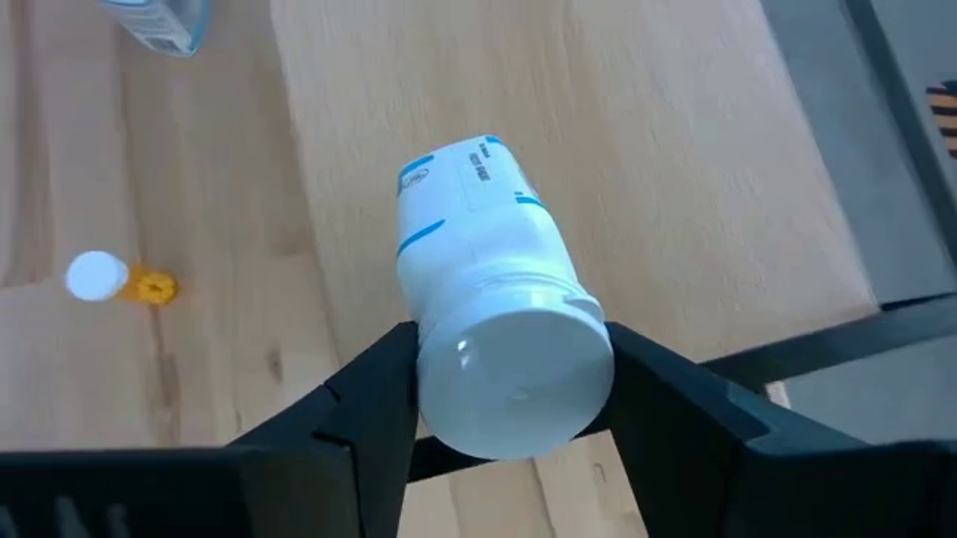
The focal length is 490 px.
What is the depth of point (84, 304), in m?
0.309
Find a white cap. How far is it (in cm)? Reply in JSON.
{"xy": [97, 274], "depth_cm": 25.4}
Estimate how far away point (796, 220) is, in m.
0.182
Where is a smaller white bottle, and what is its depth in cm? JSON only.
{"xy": [168, 23], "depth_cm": 30.8}
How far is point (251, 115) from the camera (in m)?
0.335
